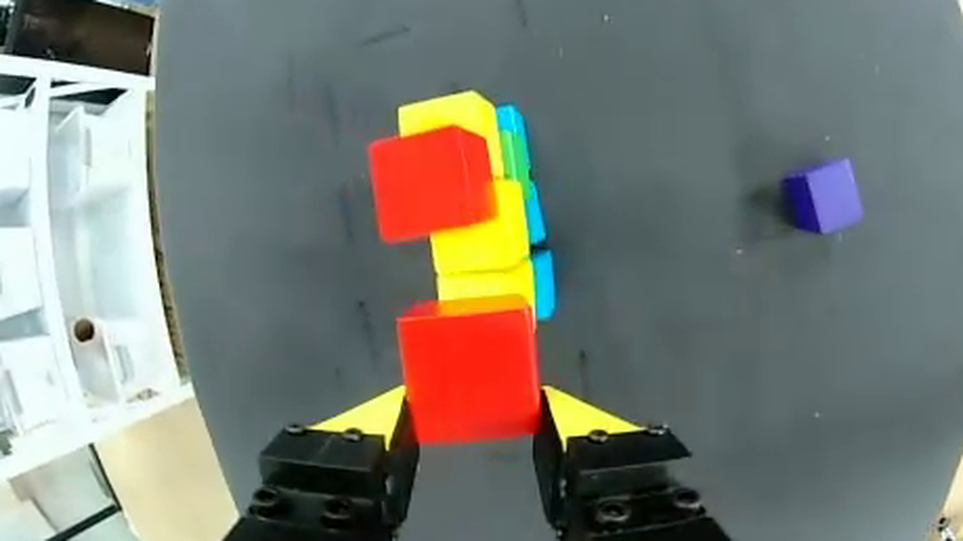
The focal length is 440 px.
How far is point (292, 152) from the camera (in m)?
0.28
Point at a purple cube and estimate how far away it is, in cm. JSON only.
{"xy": [823, 200], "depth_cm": 16.3}
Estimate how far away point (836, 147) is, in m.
0.18
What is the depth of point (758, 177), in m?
0.20
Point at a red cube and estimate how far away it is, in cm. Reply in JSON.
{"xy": [468, 351], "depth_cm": 9.9}
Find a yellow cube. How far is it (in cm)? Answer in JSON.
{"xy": [464, 110], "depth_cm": 15.4}
